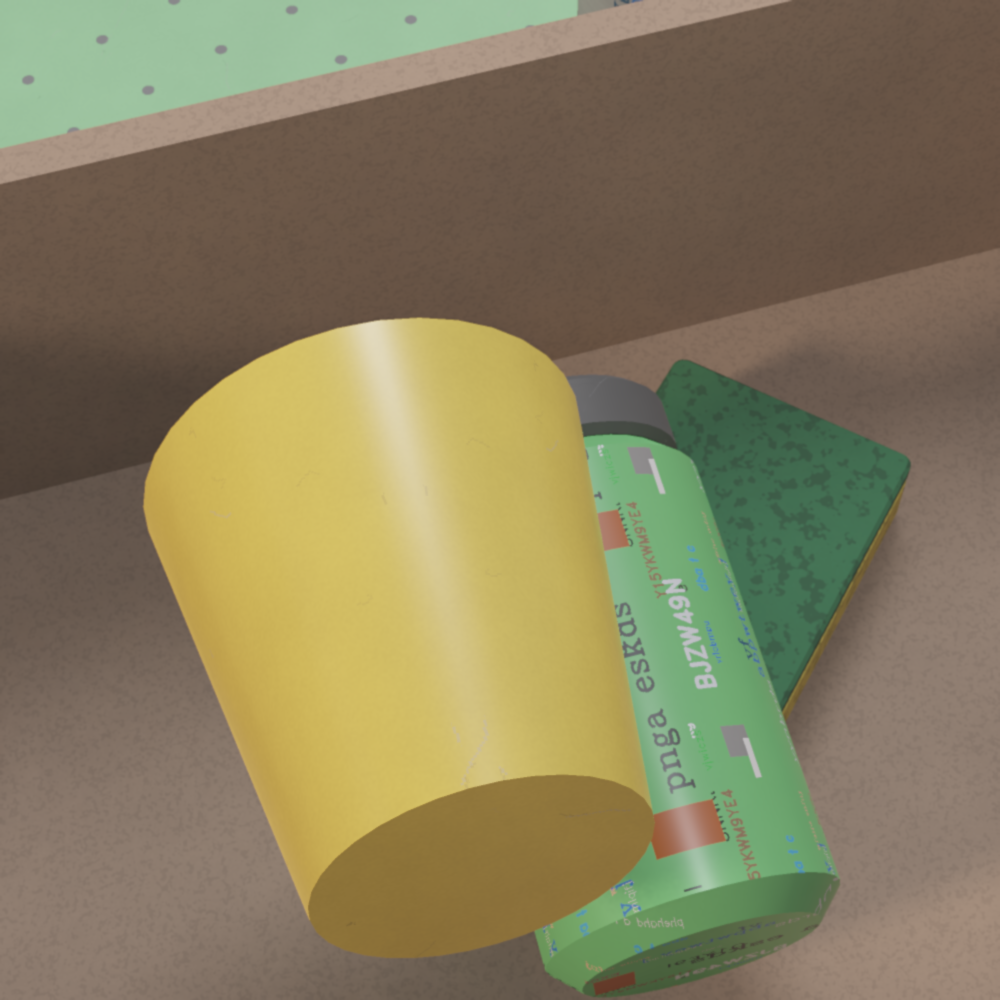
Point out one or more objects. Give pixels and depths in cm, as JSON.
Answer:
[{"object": "cup", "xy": [410, 630], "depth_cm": 32.5}]

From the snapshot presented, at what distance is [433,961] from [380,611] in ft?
0.50

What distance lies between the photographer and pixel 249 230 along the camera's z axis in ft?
1.50

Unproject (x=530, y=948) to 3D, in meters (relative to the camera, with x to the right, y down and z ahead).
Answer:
(0.007, 0.102, 0.454)

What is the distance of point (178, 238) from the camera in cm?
45.2

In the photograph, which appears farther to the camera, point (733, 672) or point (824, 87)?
point (824, 87)

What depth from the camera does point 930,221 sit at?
0.53 m

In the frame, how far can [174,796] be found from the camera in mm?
475

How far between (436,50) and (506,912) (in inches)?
7.57

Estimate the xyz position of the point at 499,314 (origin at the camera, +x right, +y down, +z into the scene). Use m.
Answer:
(0.000, -0.048, 0.512)

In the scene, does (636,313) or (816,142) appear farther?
(636,313)

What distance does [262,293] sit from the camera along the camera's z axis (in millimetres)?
477

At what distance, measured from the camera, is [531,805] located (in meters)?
0.32

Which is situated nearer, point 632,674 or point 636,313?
point 632,674

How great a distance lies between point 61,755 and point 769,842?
7.21 inches

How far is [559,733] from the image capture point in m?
0.32

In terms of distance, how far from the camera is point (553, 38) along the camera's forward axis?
0.44 meters

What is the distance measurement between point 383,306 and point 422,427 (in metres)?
0.16
